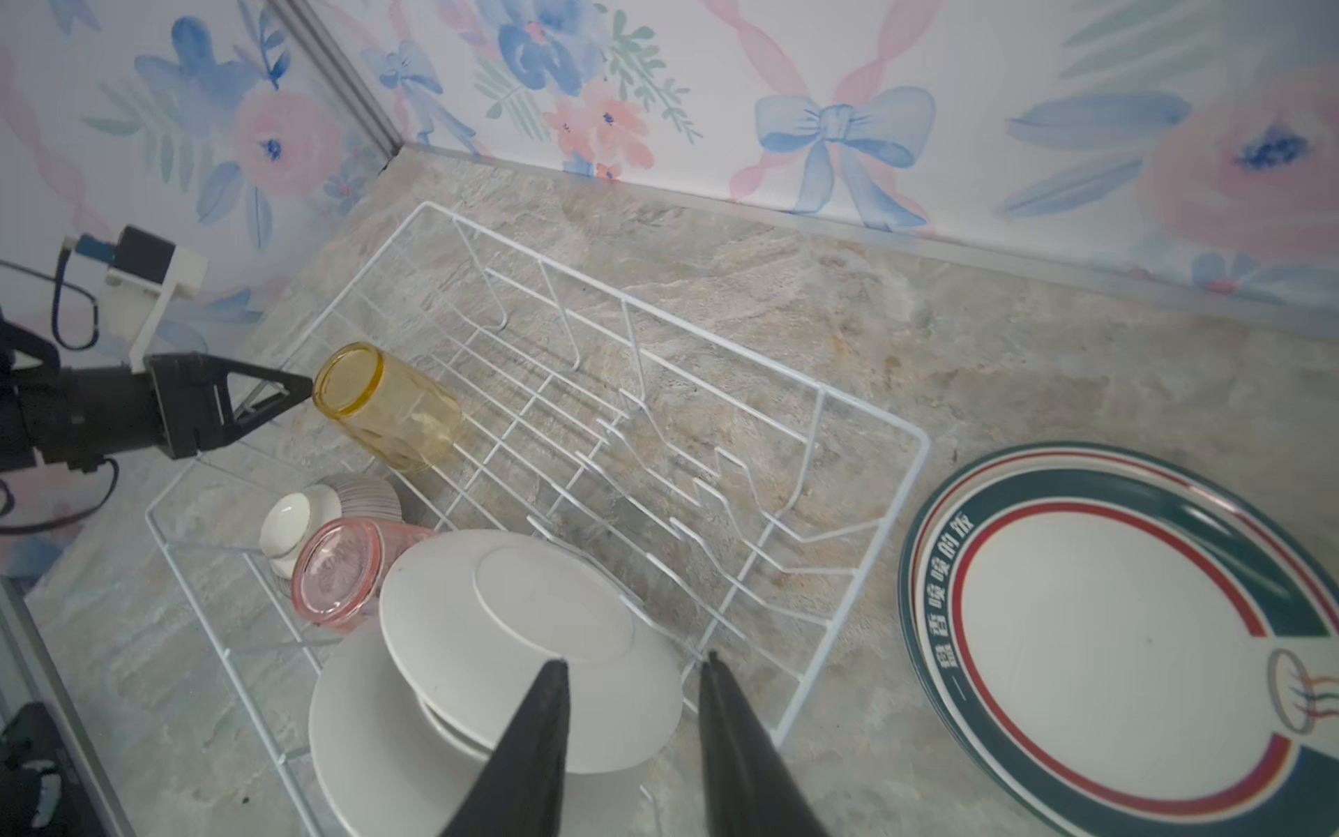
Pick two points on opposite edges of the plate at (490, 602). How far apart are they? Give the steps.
Real size ≈ 15.5 cm
Edge pixels: (400, 556), (660, 748)
Apparent size = √((660 − 400)² + (748 − 556)²) = 323 px
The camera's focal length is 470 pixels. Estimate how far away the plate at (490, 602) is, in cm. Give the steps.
Depth = focal length × real size ÷ apparent size = 470 × 15.5 ÷ 323 = 22.6 cm
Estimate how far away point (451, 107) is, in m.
0.63
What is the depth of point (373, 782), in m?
0.19
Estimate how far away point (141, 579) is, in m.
0.49
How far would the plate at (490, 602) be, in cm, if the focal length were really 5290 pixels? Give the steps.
Depth = focal length × real size ÷ apparent size = 5290 × 15.5 ÷ 323 = 253.9 cm
